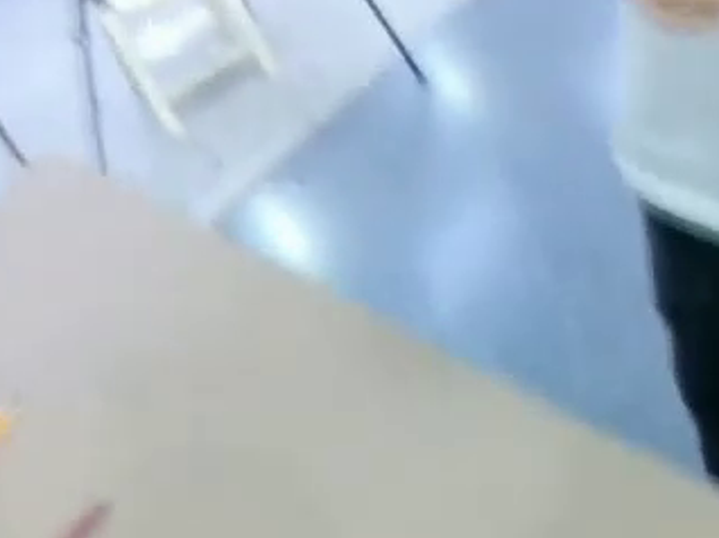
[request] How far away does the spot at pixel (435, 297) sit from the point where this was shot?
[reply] 185.1 centimeters
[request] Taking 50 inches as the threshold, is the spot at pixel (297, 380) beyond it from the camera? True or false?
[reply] False
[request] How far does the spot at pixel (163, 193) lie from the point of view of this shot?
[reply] 247.4 centimeters
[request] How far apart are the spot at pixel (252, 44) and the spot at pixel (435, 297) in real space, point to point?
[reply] 125.7 centimeters
